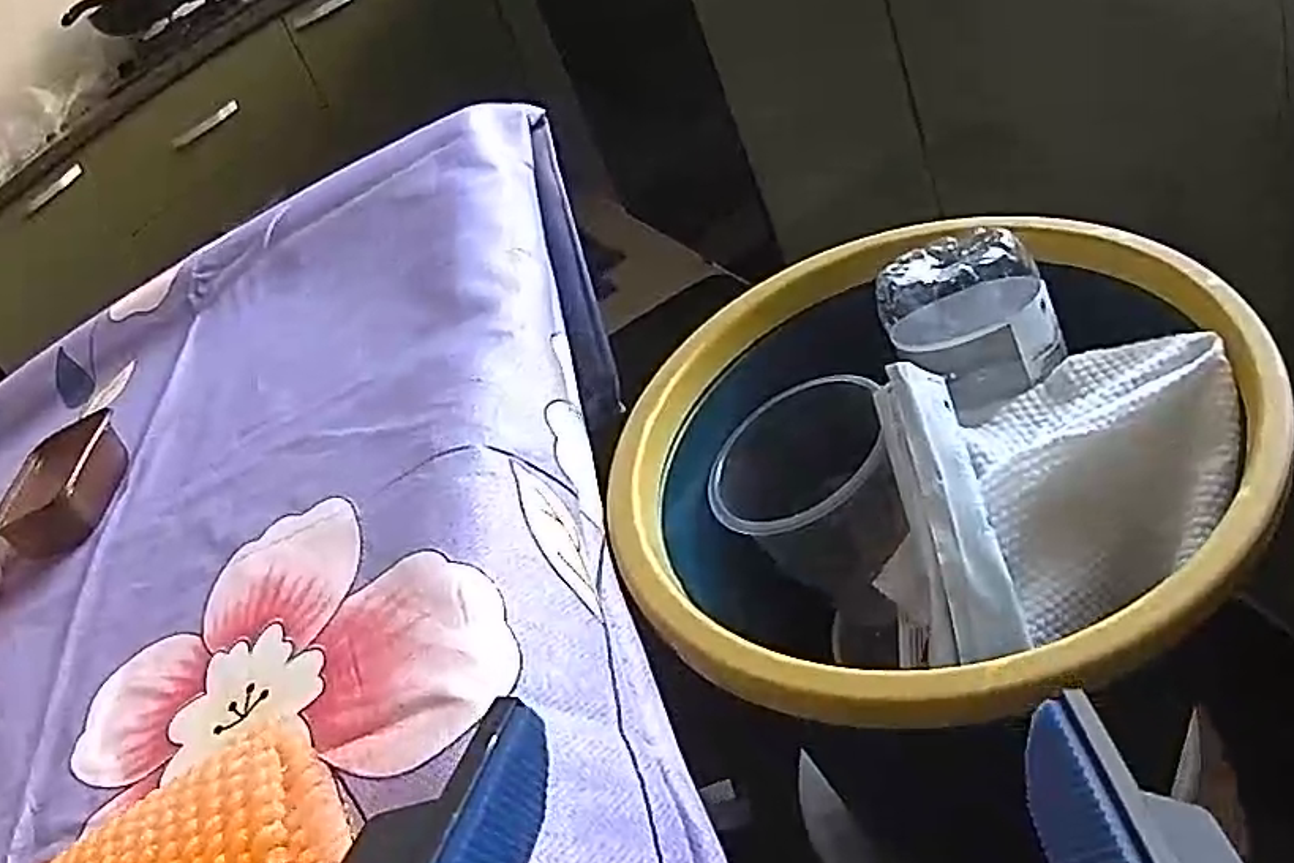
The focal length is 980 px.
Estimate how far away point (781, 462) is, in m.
0.394
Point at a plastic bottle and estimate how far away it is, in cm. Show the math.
Position in the image: (962, 305)
Opposite edges: (899, 357), (1046, 290)
Size in pixels = √((1046 − 899)² + (357 − 290)²) = 162 px
Real size ≈ 6.2 cm
Distance = focal length × real size / size in pixels = 980 × 6.2 / 162 = 37.5 cm
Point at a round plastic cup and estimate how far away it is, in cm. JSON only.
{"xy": [823, 512], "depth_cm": 34.3}
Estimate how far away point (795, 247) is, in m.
1.323
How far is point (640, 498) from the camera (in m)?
0.338
